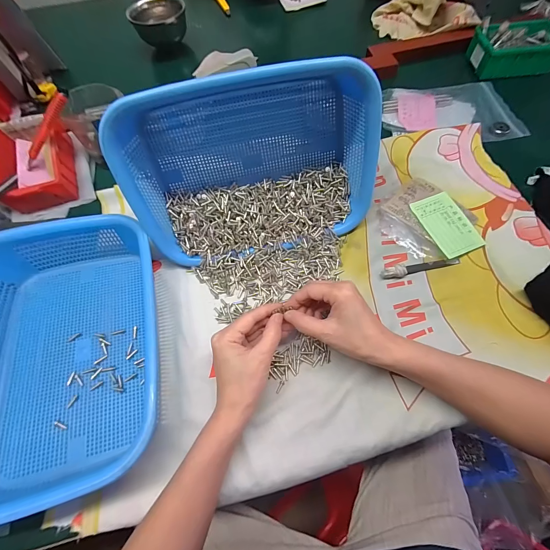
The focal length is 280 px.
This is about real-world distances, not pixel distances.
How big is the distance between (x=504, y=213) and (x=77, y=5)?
1226mm

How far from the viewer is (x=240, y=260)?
384 millimetres

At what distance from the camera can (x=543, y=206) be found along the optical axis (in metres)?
0.397

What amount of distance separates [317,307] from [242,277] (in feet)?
0.370

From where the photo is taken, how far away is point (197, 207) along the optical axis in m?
0.378

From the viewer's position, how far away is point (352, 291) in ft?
0.873

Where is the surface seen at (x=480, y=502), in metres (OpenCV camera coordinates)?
(0.486, 0.535, 0.634)

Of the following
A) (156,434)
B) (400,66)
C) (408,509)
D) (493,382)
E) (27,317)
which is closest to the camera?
(493,382)

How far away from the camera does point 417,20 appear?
0.609 meters

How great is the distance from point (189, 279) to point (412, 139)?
1.387 feet

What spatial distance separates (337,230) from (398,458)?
15.91 inches

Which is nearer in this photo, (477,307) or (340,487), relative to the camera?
(477,307)

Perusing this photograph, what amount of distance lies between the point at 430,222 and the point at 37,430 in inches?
20.81

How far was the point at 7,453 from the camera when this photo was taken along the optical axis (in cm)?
29.8

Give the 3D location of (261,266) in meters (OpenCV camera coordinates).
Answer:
(-0.018, -0.012, 0.379)

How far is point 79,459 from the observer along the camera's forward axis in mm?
293

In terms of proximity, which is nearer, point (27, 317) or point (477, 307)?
point (477, 307)

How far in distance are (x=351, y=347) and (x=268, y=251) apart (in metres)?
0.179

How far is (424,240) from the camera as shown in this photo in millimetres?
364

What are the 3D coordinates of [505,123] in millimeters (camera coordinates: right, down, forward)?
(401, -263, 458)

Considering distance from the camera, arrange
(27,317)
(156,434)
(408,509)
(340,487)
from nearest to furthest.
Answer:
(156,434) < (27,317) < (408,509) < (340,487)

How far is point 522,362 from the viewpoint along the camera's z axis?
29.6cm

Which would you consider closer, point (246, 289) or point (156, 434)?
point (156, 434)
